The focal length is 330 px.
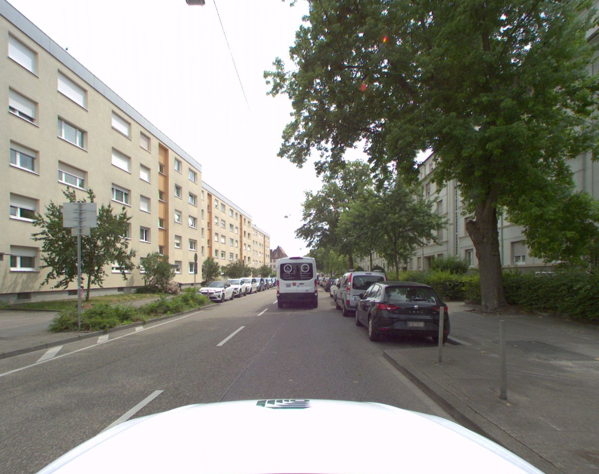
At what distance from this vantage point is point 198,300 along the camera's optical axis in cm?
1758

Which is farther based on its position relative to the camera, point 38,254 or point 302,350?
point 38,254

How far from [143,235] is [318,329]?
25.0 metres

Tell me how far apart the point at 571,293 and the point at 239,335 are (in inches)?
372

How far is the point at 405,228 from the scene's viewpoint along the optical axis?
24.7 m

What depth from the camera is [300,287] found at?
1491 centimetres

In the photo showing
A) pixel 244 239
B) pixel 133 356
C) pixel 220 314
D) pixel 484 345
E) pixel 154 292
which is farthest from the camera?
pixel 244 239

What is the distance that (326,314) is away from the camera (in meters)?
13.0

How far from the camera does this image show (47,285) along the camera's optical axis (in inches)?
716

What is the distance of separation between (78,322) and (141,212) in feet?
68.8

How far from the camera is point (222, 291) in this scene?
21298 mm

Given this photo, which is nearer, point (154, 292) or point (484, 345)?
point (484, 345)

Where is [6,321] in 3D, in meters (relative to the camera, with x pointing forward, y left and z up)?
(10.97, 10.77, -3.02)

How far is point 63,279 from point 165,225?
17.5 metres

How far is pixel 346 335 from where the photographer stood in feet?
26.5

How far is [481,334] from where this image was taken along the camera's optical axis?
315 inches

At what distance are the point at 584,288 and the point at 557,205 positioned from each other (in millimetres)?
3268

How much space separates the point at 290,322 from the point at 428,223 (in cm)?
1573

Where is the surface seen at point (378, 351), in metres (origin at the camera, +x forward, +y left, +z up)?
(6.45, -1.57, -2.27)

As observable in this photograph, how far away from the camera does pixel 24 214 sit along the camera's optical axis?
18924 mm

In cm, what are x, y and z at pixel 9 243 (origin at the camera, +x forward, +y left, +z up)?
(1617, 1524, -31)

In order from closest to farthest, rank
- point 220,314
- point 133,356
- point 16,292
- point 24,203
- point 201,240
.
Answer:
point 133,356
point 220,314
point 16,292
point 24,203
point 201,240

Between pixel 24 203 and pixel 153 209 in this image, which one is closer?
pixel 24 203
